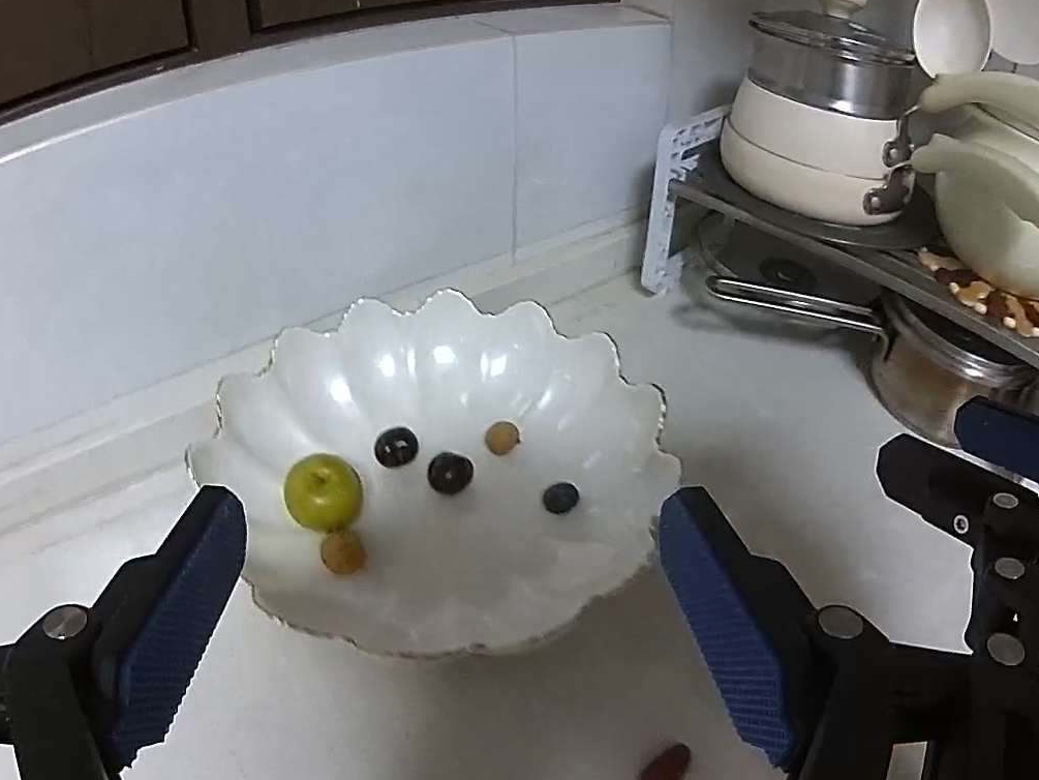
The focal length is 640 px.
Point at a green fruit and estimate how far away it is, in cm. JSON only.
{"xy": [324, 488], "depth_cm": 35.4}
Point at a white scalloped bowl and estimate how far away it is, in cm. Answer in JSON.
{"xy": [472, 572], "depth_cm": 35.2}
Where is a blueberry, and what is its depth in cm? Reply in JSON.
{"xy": [398, 446], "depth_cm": 40.8}
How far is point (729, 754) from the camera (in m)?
0.249
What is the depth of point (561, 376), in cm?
43.7
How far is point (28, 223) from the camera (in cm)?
31.4
